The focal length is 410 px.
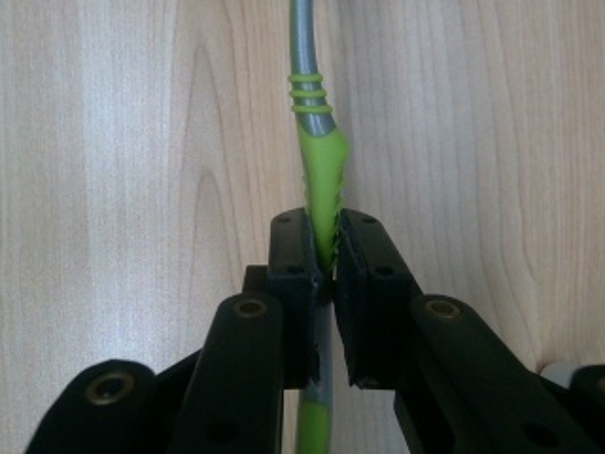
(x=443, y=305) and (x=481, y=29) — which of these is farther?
(x=481, y=29)

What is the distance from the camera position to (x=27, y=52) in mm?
153

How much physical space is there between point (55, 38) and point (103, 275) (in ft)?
0.309

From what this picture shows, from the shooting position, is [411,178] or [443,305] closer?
[443,305]

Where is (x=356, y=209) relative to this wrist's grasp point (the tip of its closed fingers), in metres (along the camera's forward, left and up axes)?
(0.053, -0.018, 0.014)

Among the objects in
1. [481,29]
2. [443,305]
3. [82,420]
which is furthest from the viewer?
[481,29]

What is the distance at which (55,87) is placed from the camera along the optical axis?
0.154 m

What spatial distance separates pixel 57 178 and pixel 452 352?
15.2 centimetres

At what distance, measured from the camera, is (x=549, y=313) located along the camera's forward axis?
0.174 meters

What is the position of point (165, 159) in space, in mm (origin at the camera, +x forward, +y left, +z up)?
(158, 54, 26)

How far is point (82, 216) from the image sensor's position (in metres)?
0.153

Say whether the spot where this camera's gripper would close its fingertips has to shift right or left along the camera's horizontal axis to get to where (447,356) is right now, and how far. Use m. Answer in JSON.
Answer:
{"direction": "right", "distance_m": 0.018}

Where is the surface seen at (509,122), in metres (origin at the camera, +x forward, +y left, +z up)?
(0.175, -0.086, 0.044)

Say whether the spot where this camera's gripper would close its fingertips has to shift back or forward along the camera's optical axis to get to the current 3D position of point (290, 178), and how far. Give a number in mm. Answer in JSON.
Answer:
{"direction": "forward", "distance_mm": 51}

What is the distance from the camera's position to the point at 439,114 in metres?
0.172

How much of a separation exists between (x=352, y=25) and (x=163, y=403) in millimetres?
159

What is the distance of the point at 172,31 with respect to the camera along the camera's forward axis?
6.29 inches

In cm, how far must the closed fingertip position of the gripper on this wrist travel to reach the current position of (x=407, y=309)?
4.2

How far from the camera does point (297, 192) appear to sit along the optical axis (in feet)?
0.537

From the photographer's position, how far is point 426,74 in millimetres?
172

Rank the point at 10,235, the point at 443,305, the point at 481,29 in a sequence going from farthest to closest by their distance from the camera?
the point at 481,29 > the point at 10,235 > the point at 443,305

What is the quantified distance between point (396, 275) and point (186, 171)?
10.7 centimetres

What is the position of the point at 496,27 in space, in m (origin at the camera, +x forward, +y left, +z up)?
(0.176, -0.081, 0.084)

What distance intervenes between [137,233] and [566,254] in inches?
6.89

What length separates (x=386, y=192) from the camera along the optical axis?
0.168 meters

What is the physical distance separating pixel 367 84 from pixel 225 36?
0.060m

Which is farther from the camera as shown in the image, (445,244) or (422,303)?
(445,244)
